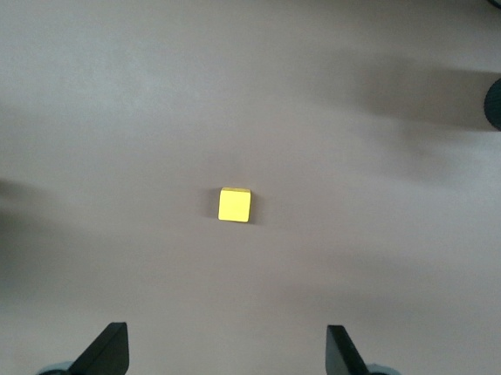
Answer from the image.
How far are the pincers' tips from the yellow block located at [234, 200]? 399 millimeters
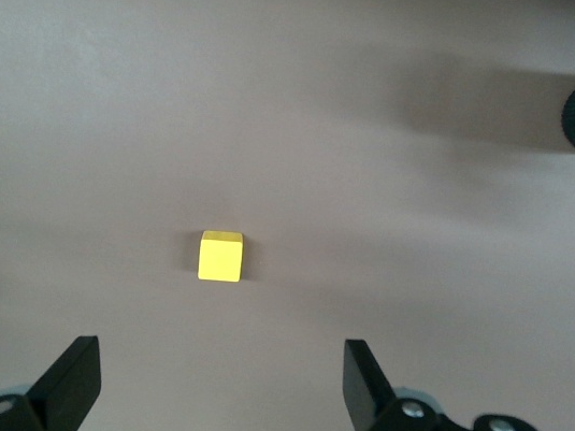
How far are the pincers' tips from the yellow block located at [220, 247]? 327 millimeters
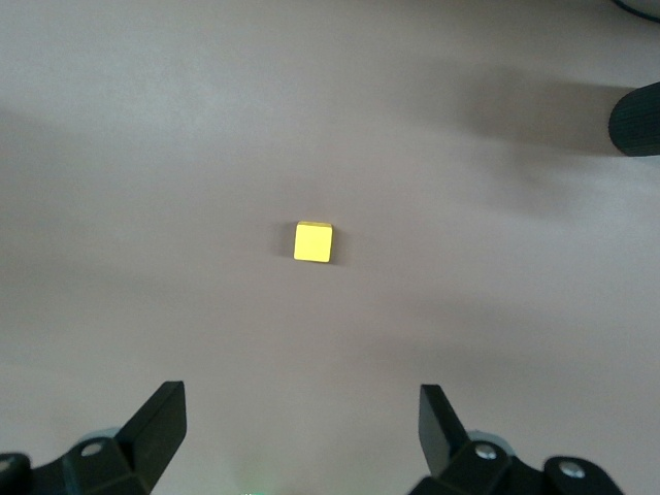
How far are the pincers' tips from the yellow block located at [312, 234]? 398 millimeters
